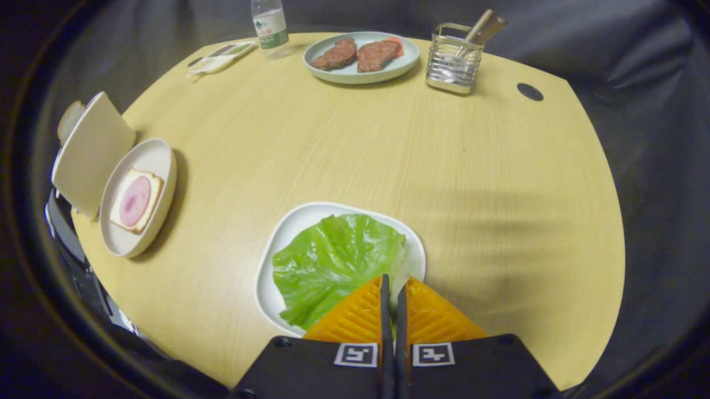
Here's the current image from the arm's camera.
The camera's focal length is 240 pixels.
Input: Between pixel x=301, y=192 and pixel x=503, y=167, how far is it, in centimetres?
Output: 23.6cm
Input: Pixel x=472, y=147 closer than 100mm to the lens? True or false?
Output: false
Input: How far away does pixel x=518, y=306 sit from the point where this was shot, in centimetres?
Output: 16.9cm
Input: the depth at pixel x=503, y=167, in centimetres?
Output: 24.9cm
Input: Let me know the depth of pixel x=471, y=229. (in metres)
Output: 0.217m
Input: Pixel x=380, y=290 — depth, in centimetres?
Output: 12.5cm
